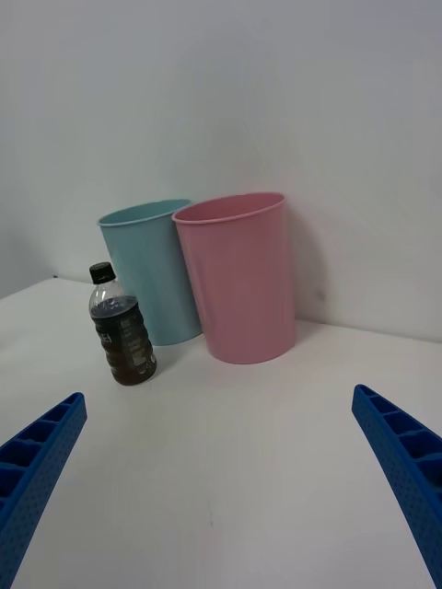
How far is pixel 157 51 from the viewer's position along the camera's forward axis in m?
0.572

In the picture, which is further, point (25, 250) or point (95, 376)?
point (25, 250)

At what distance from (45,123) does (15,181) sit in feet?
0.926

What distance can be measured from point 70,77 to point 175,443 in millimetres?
722

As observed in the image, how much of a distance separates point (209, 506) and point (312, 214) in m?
0.406

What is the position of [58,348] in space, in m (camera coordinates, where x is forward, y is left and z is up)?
(0.694, 0.305, -0.098)

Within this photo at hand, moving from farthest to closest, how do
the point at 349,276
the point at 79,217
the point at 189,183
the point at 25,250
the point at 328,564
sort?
the point at 25,250, the point at 79,217, the point at 189,183, the point at 349,276, the point at 328,564

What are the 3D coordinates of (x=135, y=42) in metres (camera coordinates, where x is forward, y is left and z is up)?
(0.590, 0.134, 0.420)

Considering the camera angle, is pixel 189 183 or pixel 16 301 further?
pixel 16 301

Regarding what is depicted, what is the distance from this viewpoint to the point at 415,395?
421 mm

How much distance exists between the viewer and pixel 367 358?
49.8 centimetres

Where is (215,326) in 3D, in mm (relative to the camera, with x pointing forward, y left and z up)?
(530, 2, -42)

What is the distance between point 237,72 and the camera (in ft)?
1.677

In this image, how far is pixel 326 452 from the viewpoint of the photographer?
372 millimetres

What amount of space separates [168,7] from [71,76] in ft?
0.935

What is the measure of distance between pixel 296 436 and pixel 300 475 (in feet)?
0.161

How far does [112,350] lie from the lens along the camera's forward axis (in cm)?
51.3

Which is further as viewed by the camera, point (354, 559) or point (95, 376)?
point (95, 376)

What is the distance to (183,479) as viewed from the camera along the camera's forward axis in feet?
1.224

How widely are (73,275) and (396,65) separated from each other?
3.064 feet

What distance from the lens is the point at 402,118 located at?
0.418 meters

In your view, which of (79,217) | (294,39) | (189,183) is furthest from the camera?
(79,217)

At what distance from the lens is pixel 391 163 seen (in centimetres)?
44.6
